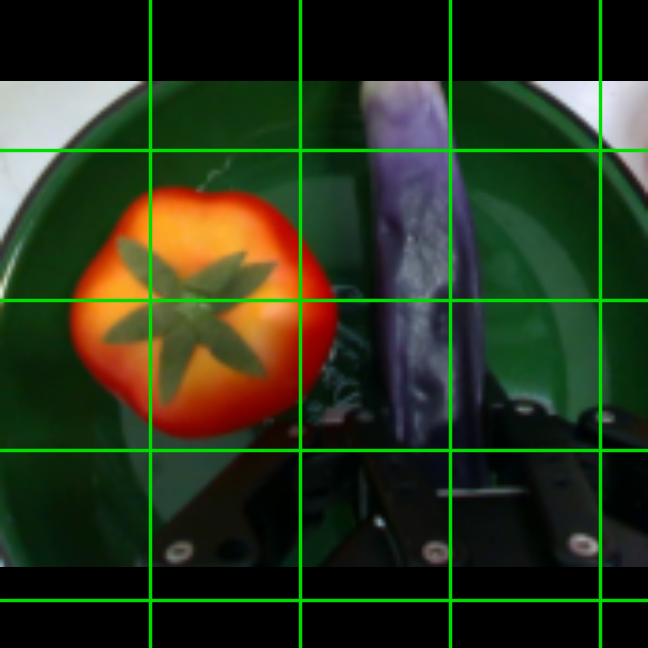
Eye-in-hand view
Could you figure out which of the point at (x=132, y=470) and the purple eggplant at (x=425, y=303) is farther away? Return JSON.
{"value": "point at (x=132, y=470)"}
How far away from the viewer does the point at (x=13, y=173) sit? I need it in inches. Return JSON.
{"value_in": 8.5}
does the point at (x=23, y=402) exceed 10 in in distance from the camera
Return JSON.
{"value": false}
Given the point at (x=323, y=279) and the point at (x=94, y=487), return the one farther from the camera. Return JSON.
{"value": "point at (x=94, y=487)"}
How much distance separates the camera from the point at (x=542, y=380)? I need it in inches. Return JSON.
{"value_in": 8.0}
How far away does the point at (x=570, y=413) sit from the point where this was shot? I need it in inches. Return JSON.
{"value_in": 7.9}
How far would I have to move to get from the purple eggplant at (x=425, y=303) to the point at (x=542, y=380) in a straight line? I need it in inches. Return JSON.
{"value_in": 2.5}
